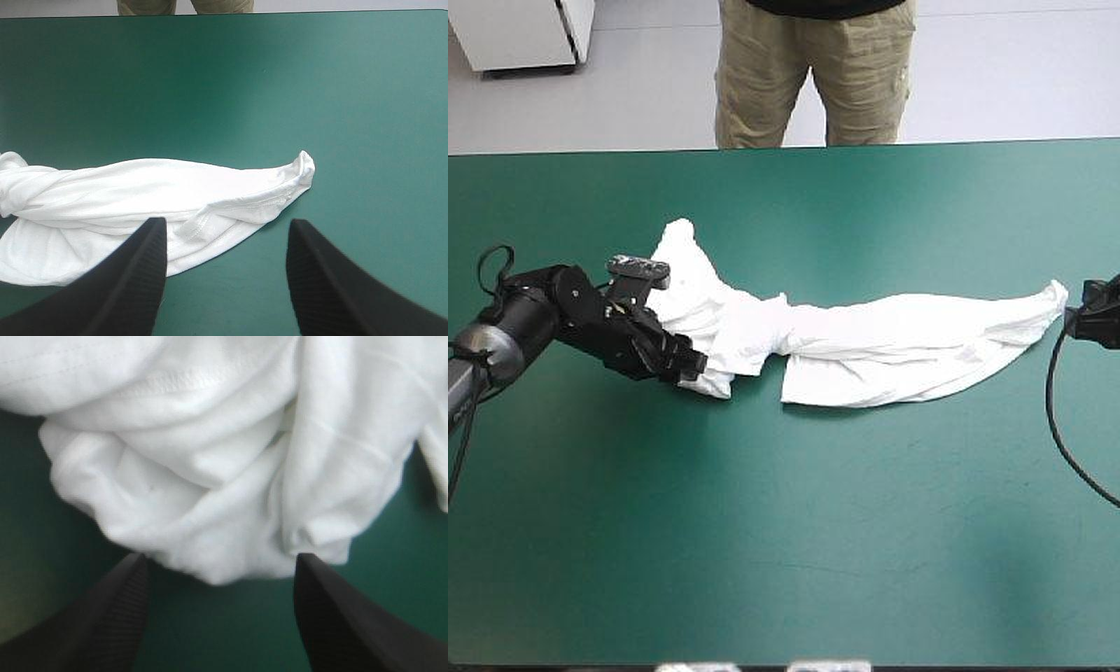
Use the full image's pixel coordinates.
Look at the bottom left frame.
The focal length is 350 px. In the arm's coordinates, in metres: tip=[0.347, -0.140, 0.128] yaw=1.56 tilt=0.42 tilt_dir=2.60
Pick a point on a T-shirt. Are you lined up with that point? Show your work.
T-shirt: pixel (224, 455)
Where the gripper would land: (207, 556)
Gap right in the picture: about 0.007 m
Gap up in the picture: about 0.044 m
Picture right, in the arm's axes = (cos(yaw), sin(yaw)) = (cos(1.56), sin(1.56)) = (0.011, 1.000)
Picture up, in the arm's axes = (-sin(yaw), cos(yaw)) = (-1.000, 0.011)
Move = gap right * picture right + gap up * picture up = 0.007 * (0.011, 1.000) + 0.044 * (-1.000, 0.011) = (-0.044, 0.007) m
New position = tip + move = (0.347, -0.140) + (-0.044, 0.007) = (0.303, -0.133) m
Distance to move = sqrt((-0.044)^2 + 0.007^2) = 0.045 m
Lined up (within 0.02 m)? 0.045 >= 0.02, so no
